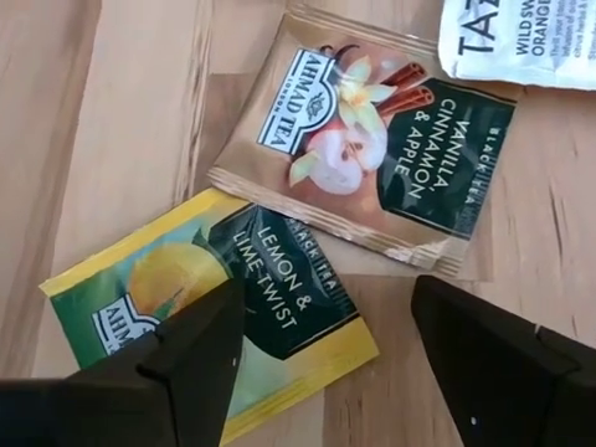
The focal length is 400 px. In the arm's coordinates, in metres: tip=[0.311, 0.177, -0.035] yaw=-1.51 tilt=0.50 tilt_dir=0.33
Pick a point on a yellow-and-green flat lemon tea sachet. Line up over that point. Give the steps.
Yellow-and-green flat lemon tea sachet: at (276, 308)
Going straight down, the gripper lands at: (339, 293)
Error right in the picture ≈ -0.015 m
Error up in the picture ≈ -0.003 m
Picture right, in the arm's axes = (cos(yaw), sin(yaw)) = (cos(-1.51), sin(-1.51)) = (0.061, -0.998)
Picture up, in the arm's axes = (-sin(yaw), cos(yaw)) = (0.998, 0.061)
Move = error right · picture right + error up · picture up = -0.015 · (0.061, -0.998) + (-0.003) · (0.998, 0.061) = (-0.004, 0.015) m
New position = tip + move = (0.311, 0.177) + (-0.004, 0.015) = (0.307, 0.192) m
Distance to move = √((-0.004)² + 0.015²) = 0.016 m
Lined up to begin with (within 0.02 m)? 0.016 < 0.02, so yes
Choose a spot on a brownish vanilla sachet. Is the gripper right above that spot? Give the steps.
Brownish vanilla sachet: at (374, 138)
Going straight down, the gripper lands at: (339, 293)
Error right in the picture ≈ 0.009 m
Error up in the picture ≈ 0.040 m
Picture right, in the arm's axes = (cos(yaw), sin(yaw)) = (cos(-1.51), sin(-1.51)) = (0.061, -0.998)
Picture up, in the arm's axes = (-sin(yaw), cos(yaw)) = (0.998, 0.061)
Move = error right · picture right + error up · picture up = 0.009 · (0.061, -0.998) + 0.040 · (0.998, 0.061) = (0.040, -0.007) m
New position = tip + move = (0.311, 0.177) + (0.040, -0.007) = (0.351, 0.170) m
Distance to move = √(0.040² + (-0.007)²) = 0.041 m
Lined up (within 0.02 m)? 0.041 ≥ 0.02, so no
